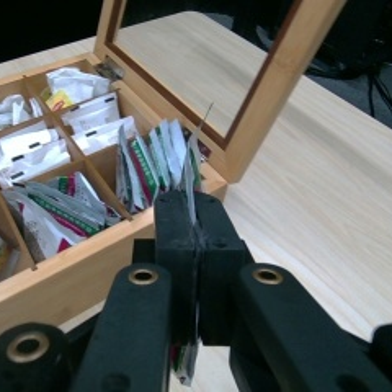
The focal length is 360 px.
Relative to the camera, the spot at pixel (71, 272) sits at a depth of 221 mm.
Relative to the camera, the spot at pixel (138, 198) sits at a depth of 246 mm.
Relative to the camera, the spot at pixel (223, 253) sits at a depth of 78 mm.
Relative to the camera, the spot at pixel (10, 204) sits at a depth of 251 mm.
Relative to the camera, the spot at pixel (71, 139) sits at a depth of 285 mm.
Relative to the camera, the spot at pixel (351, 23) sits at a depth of 1587 mm.
